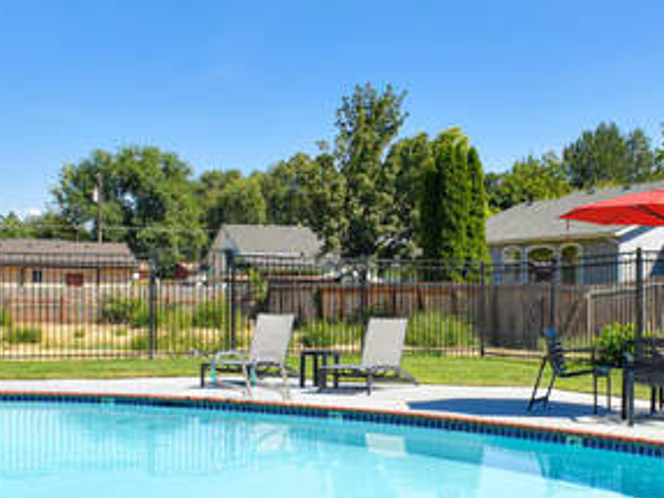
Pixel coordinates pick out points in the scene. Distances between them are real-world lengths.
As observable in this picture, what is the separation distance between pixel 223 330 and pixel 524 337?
6269mm

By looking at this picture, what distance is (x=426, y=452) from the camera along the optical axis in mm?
8471

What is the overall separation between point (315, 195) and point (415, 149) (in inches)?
159

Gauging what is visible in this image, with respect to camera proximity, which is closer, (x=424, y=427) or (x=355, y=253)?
(x=424, y=427)

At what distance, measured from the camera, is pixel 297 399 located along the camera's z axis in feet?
35.2

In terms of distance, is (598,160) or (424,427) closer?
(424,427)

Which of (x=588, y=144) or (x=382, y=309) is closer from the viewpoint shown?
(x=382, y=309)

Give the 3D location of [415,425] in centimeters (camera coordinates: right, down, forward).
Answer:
(93, 195, 932)

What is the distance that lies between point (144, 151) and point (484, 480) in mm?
73740

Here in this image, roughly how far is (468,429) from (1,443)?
16.2ft

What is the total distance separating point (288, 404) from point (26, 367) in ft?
20.2

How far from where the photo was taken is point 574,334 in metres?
17.0

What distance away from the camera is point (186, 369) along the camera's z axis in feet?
46.8

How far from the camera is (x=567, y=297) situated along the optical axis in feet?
55.3

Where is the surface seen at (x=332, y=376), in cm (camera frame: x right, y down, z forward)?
(1, 187, 1242)

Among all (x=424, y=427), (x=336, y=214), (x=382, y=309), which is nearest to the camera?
(x=424, y=427)

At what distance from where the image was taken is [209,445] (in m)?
8.97

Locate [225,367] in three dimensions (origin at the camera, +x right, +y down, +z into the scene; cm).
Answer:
(-164, 184, 1323)

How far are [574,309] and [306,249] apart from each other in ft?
146

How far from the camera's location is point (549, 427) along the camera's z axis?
8.42 meters

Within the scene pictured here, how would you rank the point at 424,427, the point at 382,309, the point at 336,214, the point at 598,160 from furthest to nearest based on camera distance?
the point at 598,160, the point at 336,214, the point at 382,309, the point at 424,427

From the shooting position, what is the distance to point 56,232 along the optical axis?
245ft

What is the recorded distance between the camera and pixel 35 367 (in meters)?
14.4
